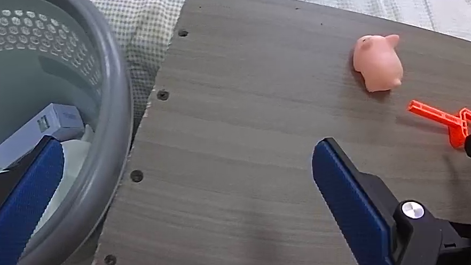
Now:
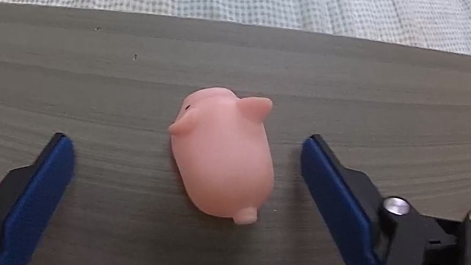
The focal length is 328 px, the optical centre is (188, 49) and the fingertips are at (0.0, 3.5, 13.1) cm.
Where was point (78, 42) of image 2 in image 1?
[288, 14]
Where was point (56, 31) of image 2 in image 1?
[272, 8]
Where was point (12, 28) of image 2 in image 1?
[240, 3]
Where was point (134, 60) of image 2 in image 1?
[321, 25]
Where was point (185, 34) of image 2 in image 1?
[344, 16]
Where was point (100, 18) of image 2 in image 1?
[294, 3]
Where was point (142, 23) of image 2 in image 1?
[320, 9]
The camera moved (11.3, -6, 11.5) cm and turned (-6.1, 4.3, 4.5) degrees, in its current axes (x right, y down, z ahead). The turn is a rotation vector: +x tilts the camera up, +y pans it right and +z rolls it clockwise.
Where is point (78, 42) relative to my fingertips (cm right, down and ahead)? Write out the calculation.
In image 1: (288, 14)
Lens distortion: small
Corrected for the turn = (288, 14) rotated by (6.1, -4.3, -4.5) degrees = (259, -28)
Disparity in x = 259 - 78 = 181 px
Pixels from centre = 259 - 188 = 71 px
Depth = (focal length × move right - pixels from centre × move ahead) / disparity = (328 × 11.3 - 71 × 11.5) / 181 = (3706.4 - 816.5) / 181 = 2889.9 / 181 = 16.0 cm
Right of the camera ≈ -5.6 cm
Down from the camera ≈ -0.4 cm
Offset = (right, down, depth) - fingertips = (-5.6, -0.4, 16.0) - (0.0, 3.5, 13.1) = (-5.6, -3.9, 2.9) cm
Between the fingers? no
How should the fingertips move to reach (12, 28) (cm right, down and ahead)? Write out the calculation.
In image 1: (240, 3)
Lens distortion: too large to triangulate
Estimated depth ≈ 15.7 cm
Right of the camera ≈ -9.4 cm
Down from the camera ≈ -1.1 cm
Offset = (right, down, depth) - fingertips = (-9.4, -1.1, 15.7) - (0.0, 3.5, 13.1) = (-9.4, -4.6, 2.6) cm
Between the fingers? no
